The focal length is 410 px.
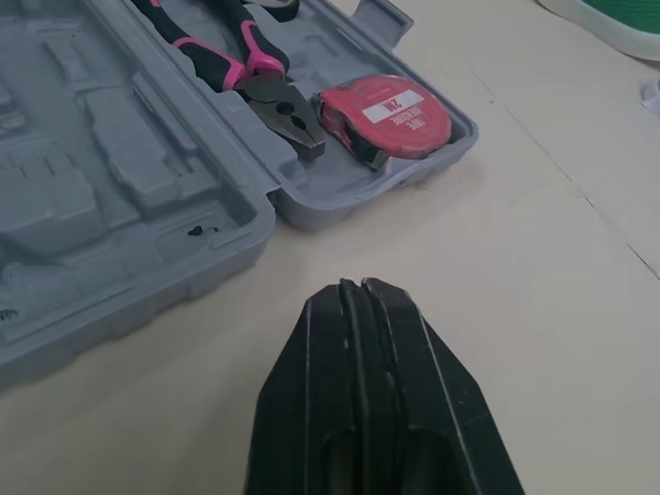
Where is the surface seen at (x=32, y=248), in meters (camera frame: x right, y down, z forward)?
(-0.097, 0.000, 0.130)

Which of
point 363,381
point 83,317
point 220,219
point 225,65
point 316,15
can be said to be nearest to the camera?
point 363,381

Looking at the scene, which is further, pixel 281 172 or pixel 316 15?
pixel 316 15

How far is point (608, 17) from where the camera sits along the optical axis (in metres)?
0.418

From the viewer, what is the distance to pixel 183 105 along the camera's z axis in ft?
0.544

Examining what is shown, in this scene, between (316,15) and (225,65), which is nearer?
(225,65)

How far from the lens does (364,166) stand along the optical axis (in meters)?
0.193

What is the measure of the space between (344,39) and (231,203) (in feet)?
0.504

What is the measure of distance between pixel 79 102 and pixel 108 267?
8.2 centimetres

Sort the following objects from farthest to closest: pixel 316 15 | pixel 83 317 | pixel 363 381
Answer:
pixel 316 15
pixel 83 317
pixel 363 381

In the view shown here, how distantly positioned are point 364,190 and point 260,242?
0.051 metres

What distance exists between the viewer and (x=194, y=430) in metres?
0.124

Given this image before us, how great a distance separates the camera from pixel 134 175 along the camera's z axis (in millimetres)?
150

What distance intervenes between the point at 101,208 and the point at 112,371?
0.057m

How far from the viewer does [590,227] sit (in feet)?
0.769

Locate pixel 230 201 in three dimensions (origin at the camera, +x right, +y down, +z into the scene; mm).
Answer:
(-38, -18, 153)

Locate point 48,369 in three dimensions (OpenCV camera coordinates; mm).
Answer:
(-86, 37, 122)

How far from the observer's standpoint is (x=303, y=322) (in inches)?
2.90

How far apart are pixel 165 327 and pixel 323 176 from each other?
0.296 ft

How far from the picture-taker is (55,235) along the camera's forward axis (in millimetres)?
133

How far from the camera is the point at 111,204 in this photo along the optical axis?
0.479 ft

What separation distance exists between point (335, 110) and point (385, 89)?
3.2 cm

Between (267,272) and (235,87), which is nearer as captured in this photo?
(267,272)
